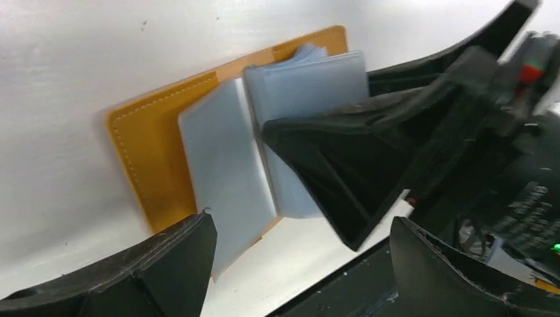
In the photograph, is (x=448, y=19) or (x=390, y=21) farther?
(x=448, y=19)

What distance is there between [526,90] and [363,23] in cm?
15.8

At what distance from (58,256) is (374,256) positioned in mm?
247

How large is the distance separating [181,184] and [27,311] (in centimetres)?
14.5

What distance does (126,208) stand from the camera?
0.619 ft

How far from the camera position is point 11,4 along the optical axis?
14.8 cm

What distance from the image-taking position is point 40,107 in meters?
0.160

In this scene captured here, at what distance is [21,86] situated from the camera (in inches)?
6.09

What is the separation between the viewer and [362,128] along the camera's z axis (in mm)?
155

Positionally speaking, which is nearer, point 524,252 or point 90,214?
point 524,252

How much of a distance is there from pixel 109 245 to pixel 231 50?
0.372 feet

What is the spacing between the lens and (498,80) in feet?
0.375

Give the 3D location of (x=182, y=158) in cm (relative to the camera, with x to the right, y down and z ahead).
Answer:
(-4.8, 0.0, 19.8)

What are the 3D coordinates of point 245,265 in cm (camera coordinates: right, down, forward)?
(-2.2, 6.9, 24.5)

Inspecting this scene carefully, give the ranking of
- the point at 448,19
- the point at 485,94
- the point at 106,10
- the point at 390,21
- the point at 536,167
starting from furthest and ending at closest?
the point at 448,19
the point at 390,21
the point at 106,10
the point at 536,167
the point at 485,94

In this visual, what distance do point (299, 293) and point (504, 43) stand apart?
0.691 feet

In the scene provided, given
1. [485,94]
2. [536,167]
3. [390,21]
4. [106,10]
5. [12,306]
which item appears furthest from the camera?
[390,21]

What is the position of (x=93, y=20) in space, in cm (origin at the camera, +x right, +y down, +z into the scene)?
(-7.5, -5.5, 16.4)

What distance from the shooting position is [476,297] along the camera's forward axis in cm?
6.7

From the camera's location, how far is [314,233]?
0.914 ft

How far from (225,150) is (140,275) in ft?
0.398

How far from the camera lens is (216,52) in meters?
0.200
